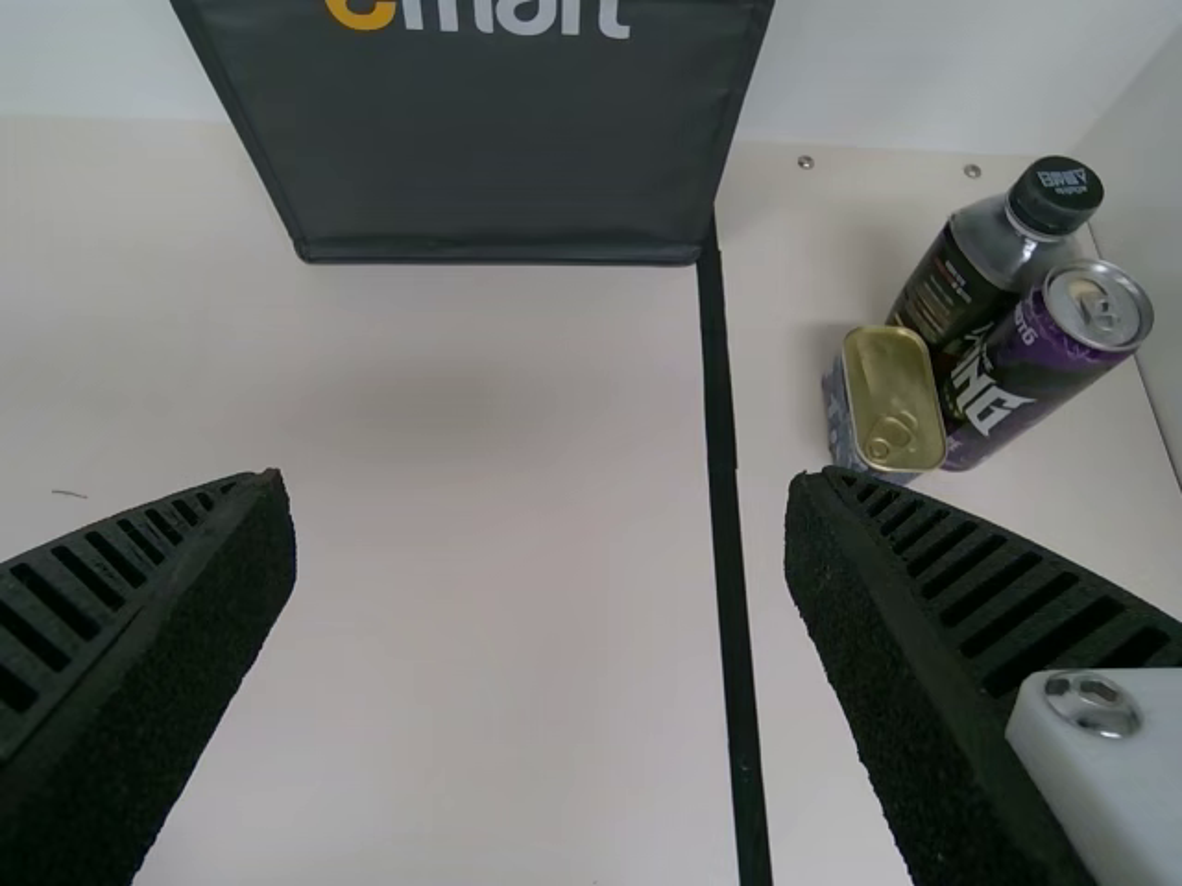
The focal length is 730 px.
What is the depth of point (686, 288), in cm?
53.0
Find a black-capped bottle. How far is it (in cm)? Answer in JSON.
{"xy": [1000, 244], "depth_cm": 39.2}
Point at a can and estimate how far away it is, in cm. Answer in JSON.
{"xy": [1077, 323], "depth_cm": 34.9}
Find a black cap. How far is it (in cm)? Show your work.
Position in the image: (1057, 194)
Opposite edges: (1030, 228), (1082, 163)
Apparent size = sqrt((1082 - 1030)^2 + (228 - 163)^2) = 83 px
Actual size: about 4.3 cm
Distance from the camera = focal length * actual size / apparent size = 730 * 4.3 / 83 = 37.8 cm
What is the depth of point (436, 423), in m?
0.475
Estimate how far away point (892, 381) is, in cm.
45.1
